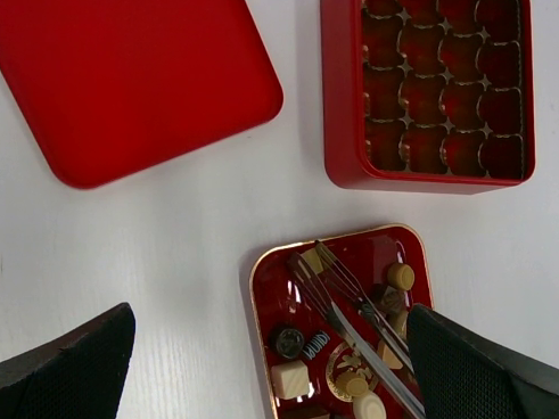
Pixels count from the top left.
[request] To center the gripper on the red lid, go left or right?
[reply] left
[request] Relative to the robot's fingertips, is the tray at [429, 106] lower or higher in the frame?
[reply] higher
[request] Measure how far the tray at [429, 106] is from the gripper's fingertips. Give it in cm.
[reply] 29.5 centimeters
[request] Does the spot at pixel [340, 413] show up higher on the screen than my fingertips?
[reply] no
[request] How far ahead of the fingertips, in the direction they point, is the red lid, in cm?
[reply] 22.9 centimeters
